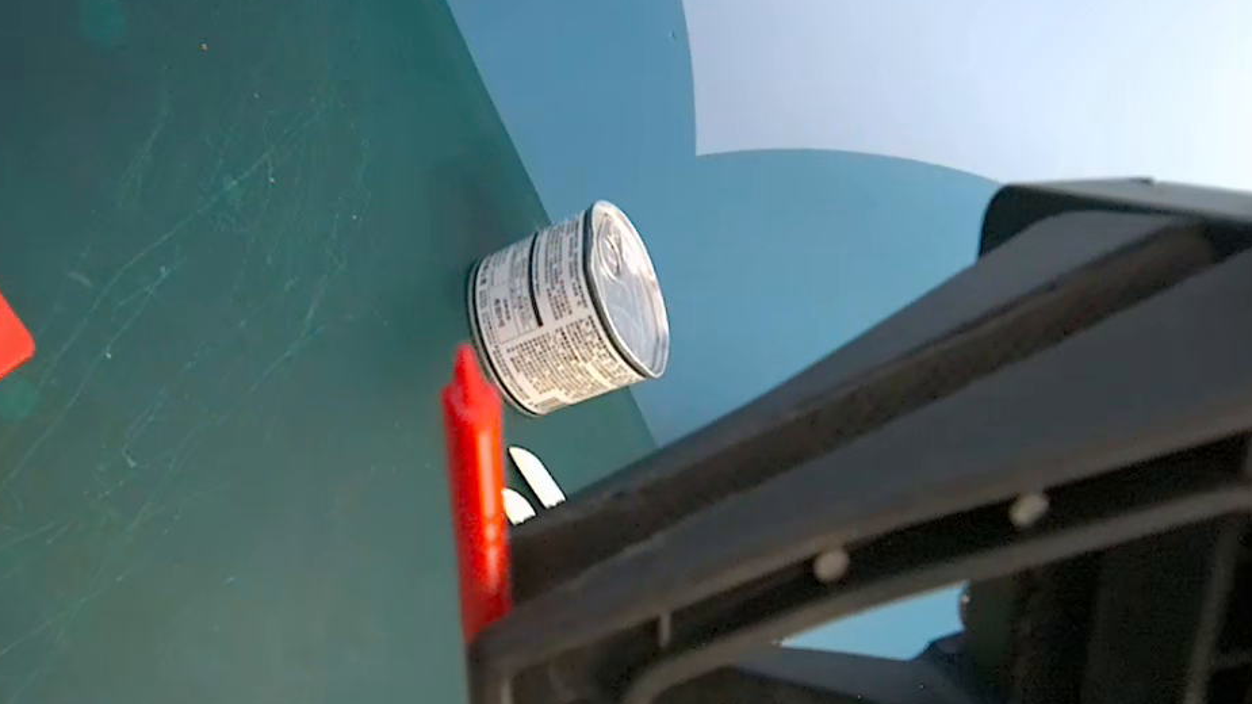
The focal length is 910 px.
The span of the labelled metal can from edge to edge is 8.4 centimeters.
